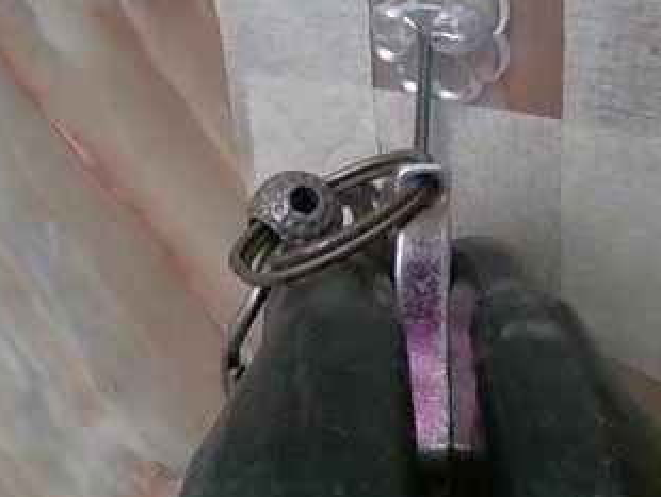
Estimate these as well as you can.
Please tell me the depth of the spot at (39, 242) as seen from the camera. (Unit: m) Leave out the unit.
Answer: 0.262
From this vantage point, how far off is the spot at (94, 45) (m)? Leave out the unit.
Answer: 0.184
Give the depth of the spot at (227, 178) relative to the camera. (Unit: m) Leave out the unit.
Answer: 0.173
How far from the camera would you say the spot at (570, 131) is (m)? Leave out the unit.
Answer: 0.110
